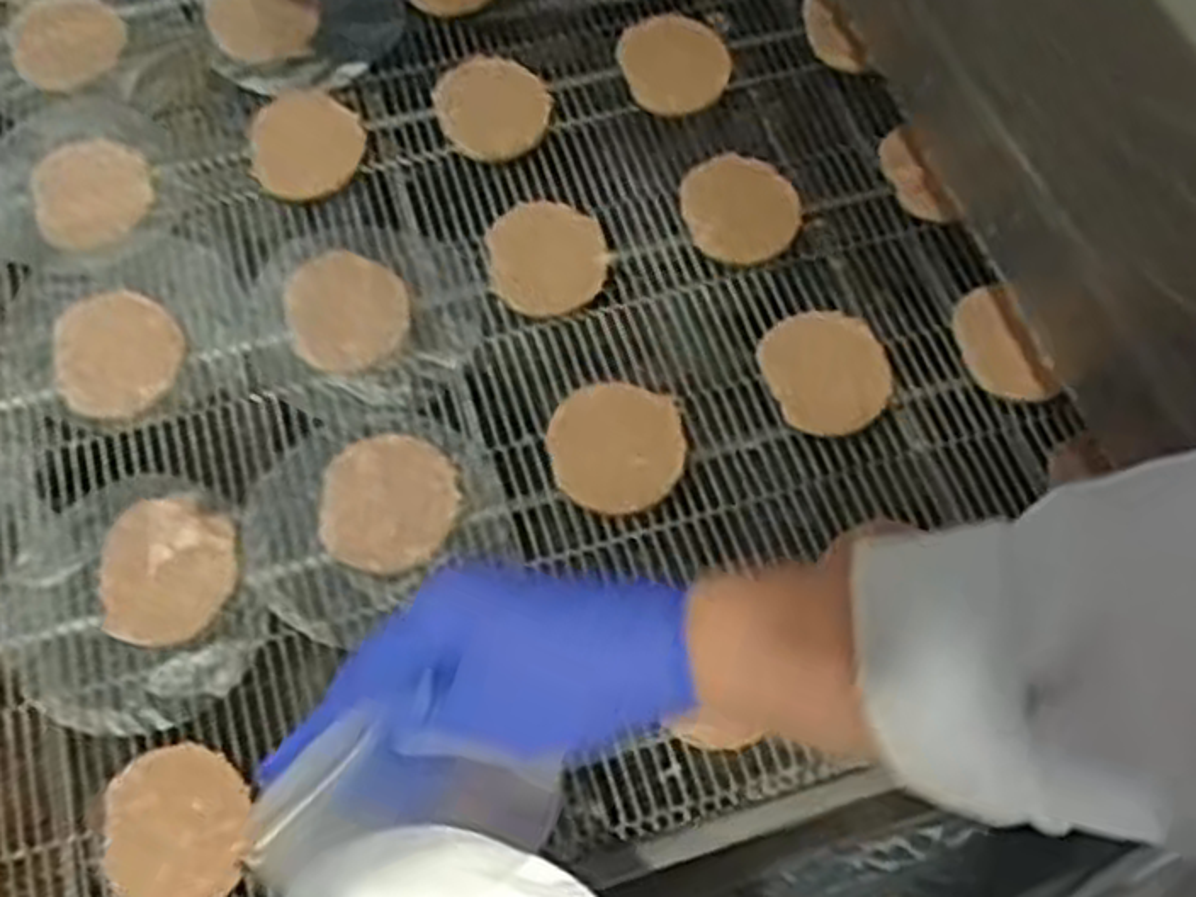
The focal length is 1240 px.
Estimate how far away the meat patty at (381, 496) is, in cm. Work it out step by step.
Endpoints: (319, 500), (462, 500)
Real span: about 7.0 cm
Span in pixels = 462 - 319 = 143 px
Distance from the camera = focal length * real span / span in pixels = 1240 * 7.0 / 143 = 60.7 cm
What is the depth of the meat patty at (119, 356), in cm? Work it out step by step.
Endpoints: (52, 353), (186, 353)
Real span: about 7.0 cm
Span in pixels = 186 - 52 = 134 px
Distance from the camera = focal length * real span / span in pixels = 1240 * 7.0 / 134 = 64.8 cm
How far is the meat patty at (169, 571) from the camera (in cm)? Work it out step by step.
Endpoints: (168, 495), (168, 646)
Real span: about 7.1 cm
Span in pixels = 646 - 495 = 151 px
Distance from the camera = focal length * real span / span in pixels = 1240 * 7.1 / 151 = 58.3 cm
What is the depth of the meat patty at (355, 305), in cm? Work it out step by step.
Endpoints: (283, 312), (411, 312)
Real span: about 6.8 cm
Span in pixels = 411 - 283 = 128 px
Distance from the camera = focal length * real span / span in pixels = 1240 * 6.8 / 128 = 65.9 cm
